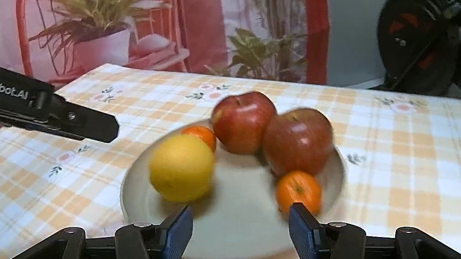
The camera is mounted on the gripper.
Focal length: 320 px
To move the similar fruit @ [182, 163] onto the spot where the beige plate @ [239, 225] is, which way and how far in camera left/right, up/down and forward/back? I need it in cm. A rough figure will do.
right 5 cm; down 5 cm; back 0 cm
At a 10 cm opening, is the similar fruit @ [182, 163] narrow enough for the gripper fingers? (yes/no)
yes
